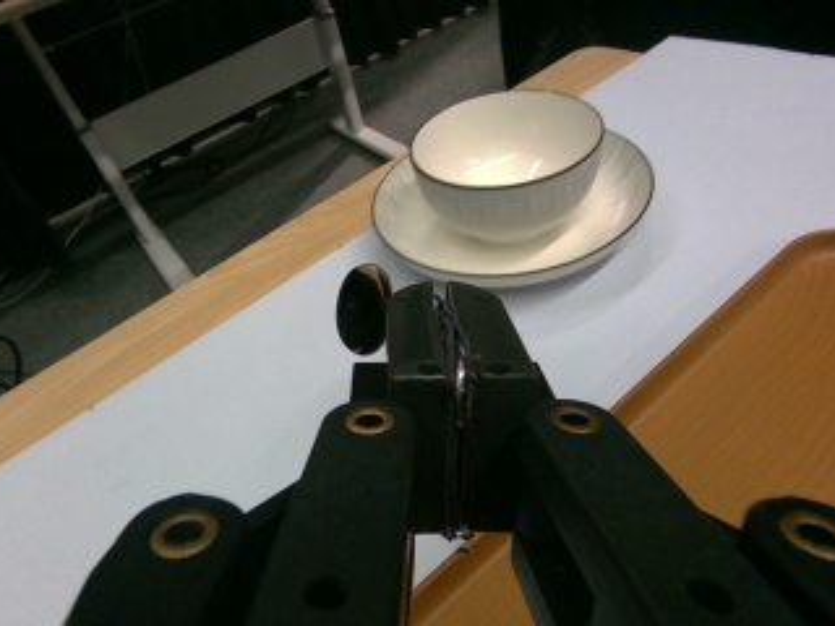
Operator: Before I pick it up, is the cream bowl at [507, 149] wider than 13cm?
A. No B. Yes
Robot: A
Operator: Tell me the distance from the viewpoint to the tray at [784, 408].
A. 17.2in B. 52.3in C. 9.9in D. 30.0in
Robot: C
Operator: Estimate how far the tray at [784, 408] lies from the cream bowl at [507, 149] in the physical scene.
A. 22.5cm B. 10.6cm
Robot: A
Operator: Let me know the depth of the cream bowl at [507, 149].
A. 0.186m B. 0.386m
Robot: B
